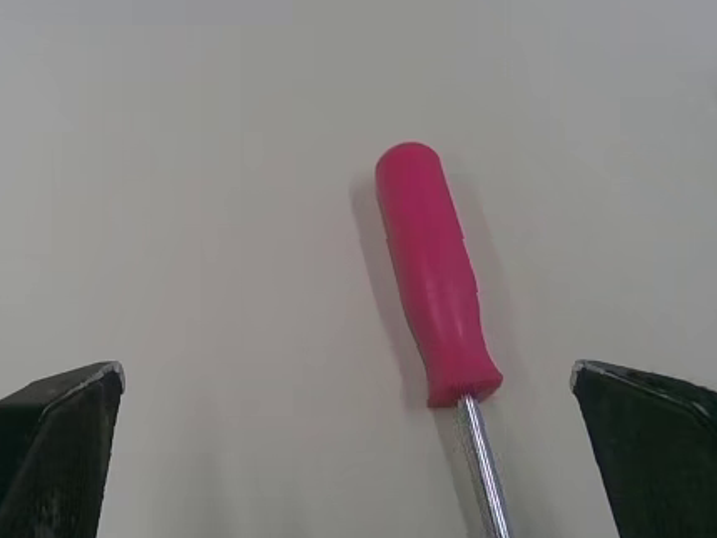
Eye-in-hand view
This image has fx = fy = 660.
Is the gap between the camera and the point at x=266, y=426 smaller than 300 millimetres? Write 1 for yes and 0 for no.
1
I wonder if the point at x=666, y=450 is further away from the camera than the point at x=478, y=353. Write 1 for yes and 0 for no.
0
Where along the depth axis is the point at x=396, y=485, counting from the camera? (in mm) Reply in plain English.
Roughly 172 millimetres.
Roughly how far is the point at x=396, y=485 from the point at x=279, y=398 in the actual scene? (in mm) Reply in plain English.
I get 39 millimetres.
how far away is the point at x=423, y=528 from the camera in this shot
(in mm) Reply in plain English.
Its depth is about 167 millimetres.
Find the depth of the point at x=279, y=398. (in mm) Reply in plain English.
That's 180 millimetres.
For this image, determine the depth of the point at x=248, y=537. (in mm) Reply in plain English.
The depth is 158 millimetres.
